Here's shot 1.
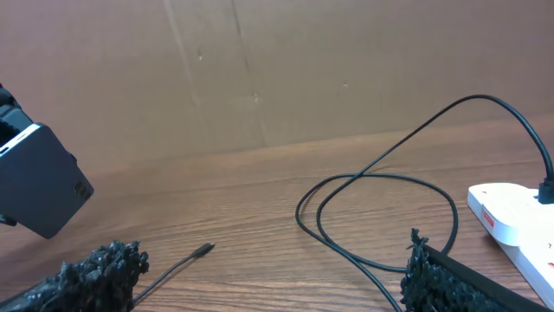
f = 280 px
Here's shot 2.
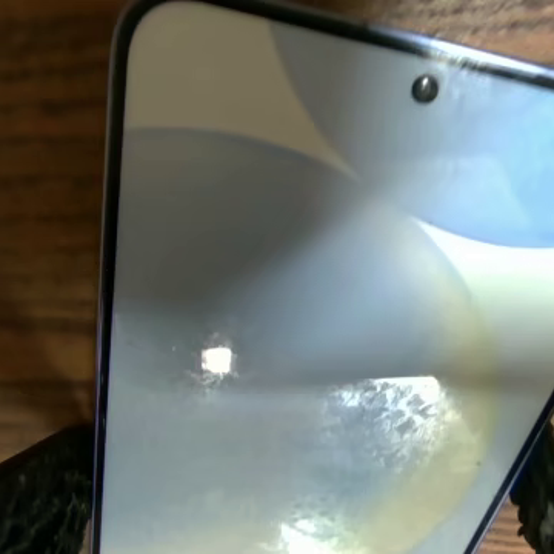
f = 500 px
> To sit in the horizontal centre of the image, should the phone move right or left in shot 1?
right
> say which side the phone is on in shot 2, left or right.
right
